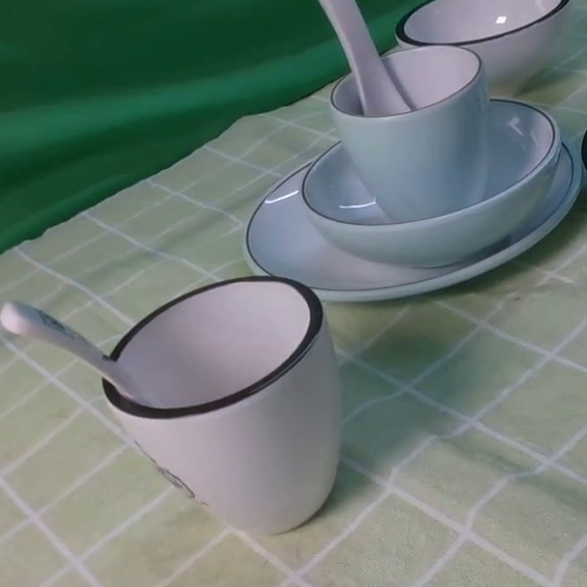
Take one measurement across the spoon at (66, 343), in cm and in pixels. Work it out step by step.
Actual size: about 5.1 cm
Edge pixels: (2, 308), (137, 383)
Size in the image = sqrt((137 - 2)^2 + (383 - 308)^2) = 154 px
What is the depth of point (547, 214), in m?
0.442
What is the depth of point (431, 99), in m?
0.453
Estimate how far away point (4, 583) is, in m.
0.356
